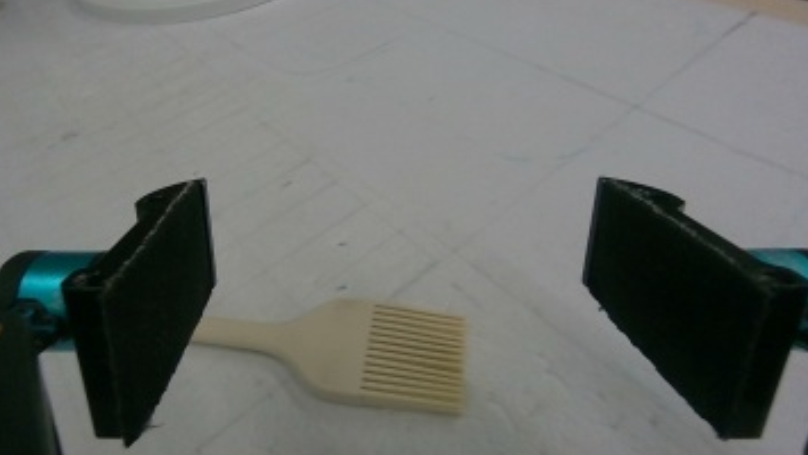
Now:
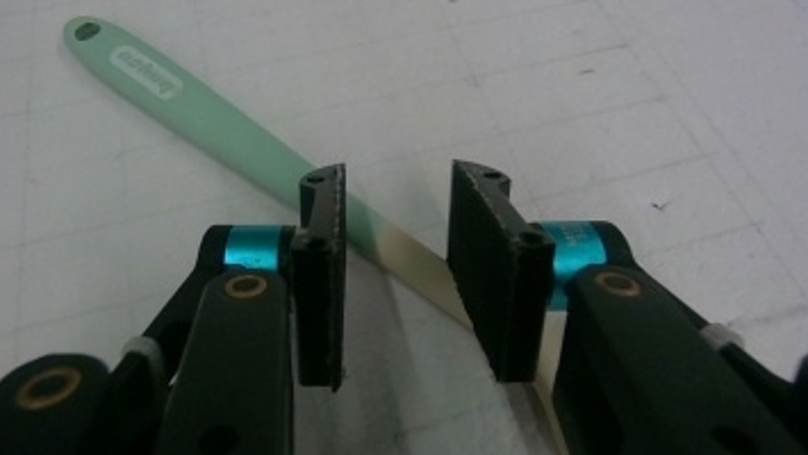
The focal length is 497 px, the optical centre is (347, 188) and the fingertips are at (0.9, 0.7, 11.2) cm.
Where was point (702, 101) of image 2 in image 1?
[359, 175]
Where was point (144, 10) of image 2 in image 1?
out of view
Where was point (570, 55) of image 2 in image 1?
[275, 179]
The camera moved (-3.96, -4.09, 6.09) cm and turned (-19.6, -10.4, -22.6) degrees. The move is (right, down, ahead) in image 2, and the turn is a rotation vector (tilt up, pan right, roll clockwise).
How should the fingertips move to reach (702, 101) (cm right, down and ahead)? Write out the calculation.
In image 1: (359, 175)
Lens distortion: small
Without the rotation = (359, 175) rotated by (19.6, 10.4, 22.6) degrees = (493, 23)
Parallax in x = 493 - 702 = -209 px
Pixels from centre = 493 - 347 = 146 px
Depth = (focal length * move right - pixels from centre * move ahead) / parallax = (497 * (-3.96) - 146 * 6.09) / (-209) = (-1968.12 - 889.14) / (-209) = -2857.26 / (-209) = 13.7 cm
Right of the camera = (x - centre x) * depth / focal length = (702 - 347) * 13.7 / 497 = 9.8 cm
Down from the camera = (y - centre y) * depth / focal length = (101 - 188) * 13.7 / 497 = -2.4 cm
From the fingertips = (right, down, depth) - fingertips = (9.8, -2.4, 13.7) - (0.9, 0.7, 11.2) = (8.9, -3.1, 2.5) cm
Between the fingers? no
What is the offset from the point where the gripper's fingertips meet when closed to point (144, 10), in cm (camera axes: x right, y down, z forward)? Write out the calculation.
In image 1: out of view, so can't triangulate
Depth ≈ 14.9 cm
Right of the camera = (x - centre x) * depth / focal length = (144 - 347) * 14.9 / 497 = -6.1 cm
Down from the camera = (y - centre y) * depth / focal length = (10 - 188) * 14.9 / 497 = -5.3 cm
From the fingertips = (right, down, depth) - fingertips = (-6.1, -5.3, 14.9) - (0.9, 0.7, 11.2) = (-7.0, -6.0, 3.7) cm
Between the fingers? no
